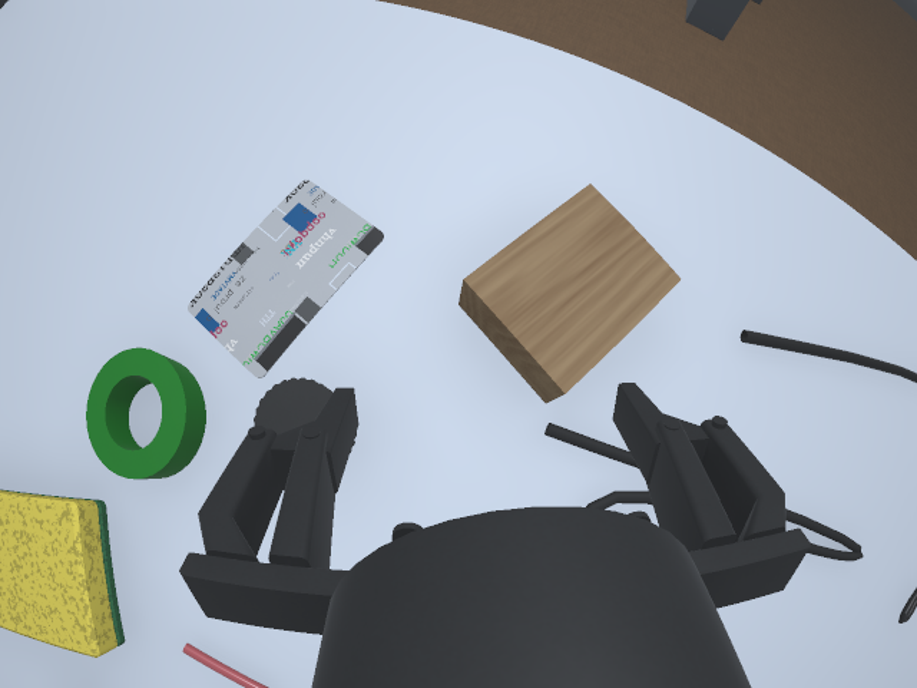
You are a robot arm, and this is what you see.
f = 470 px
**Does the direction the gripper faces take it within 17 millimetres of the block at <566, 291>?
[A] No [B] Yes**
A

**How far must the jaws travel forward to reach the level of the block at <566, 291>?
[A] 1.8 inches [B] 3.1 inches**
A

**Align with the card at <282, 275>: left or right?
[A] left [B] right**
A

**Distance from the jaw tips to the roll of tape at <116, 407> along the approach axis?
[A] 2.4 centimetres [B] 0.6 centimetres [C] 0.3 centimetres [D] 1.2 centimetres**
A

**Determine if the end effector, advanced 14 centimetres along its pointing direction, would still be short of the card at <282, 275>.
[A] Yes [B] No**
B

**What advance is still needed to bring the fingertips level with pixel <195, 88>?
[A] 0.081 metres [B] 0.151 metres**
B

